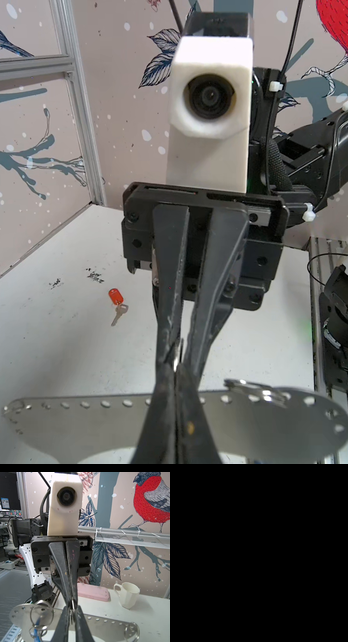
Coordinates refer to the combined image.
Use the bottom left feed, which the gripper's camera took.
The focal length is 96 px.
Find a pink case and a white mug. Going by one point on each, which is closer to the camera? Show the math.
Pink case: pixel (92, 593), depth ≈ 57.2 cm
White mug: pixel (127, 595), depth ≈ 48.4 cm
Compare the depths: 48.4 < 57.2
Closer: white mug
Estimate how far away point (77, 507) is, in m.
0.109
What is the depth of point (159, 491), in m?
0.497
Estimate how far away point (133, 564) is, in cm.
64.2
